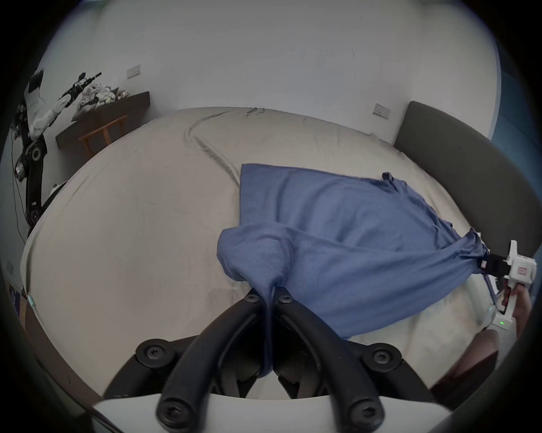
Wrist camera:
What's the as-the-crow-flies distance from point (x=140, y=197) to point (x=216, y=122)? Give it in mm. ~603 millimeters
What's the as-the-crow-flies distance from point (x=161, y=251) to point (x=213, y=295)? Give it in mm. ~109 millimeters
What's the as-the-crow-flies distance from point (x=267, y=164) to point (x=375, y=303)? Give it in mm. ~390 millimeters
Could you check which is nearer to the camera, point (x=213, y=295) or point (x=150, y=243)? point (x=213, y=295)
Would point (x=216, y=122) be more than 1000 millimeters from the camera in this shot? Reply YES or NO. NO
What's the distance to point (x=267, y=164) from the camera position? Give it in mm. ~417 millimeters
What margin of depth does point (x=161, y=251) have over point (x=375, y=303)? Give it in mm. ~55 millimeters
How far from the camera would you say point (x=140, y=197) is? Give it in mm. ~276 millimeters
